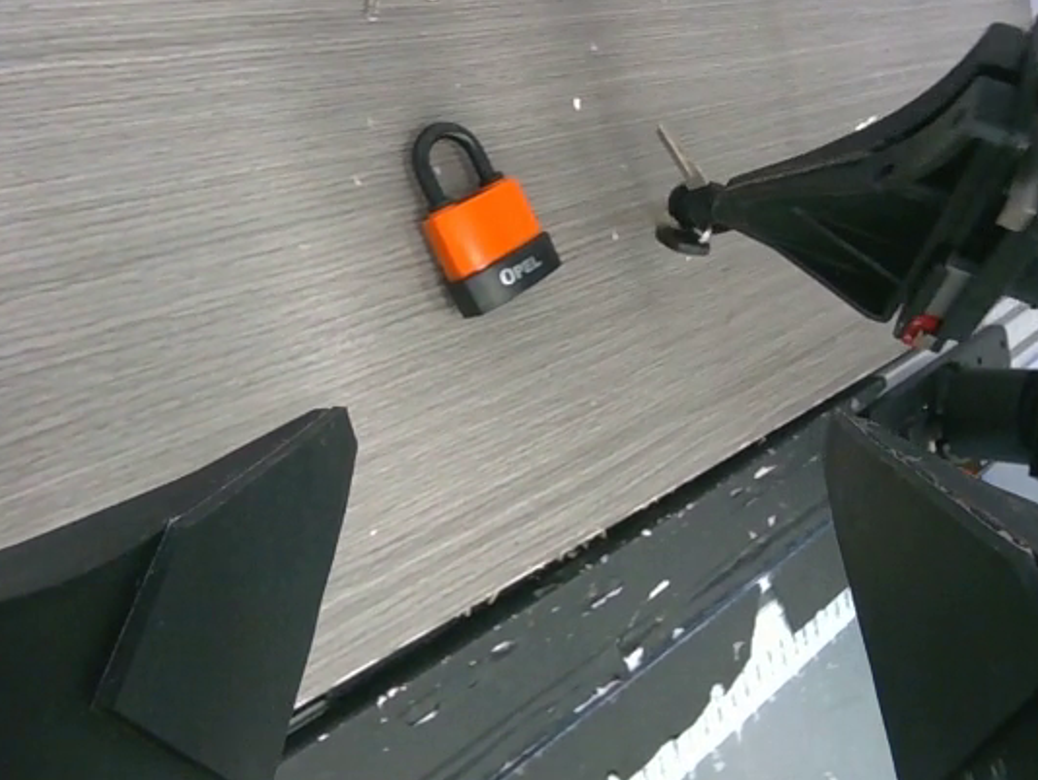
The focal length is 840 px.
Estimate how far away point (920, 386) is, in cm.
54.8
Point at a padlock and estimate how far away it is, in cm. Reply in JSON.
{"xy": [483, 232], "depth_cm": 32.1}
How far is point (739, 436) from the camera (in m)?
0.448
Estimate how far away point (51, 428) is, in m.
0.247
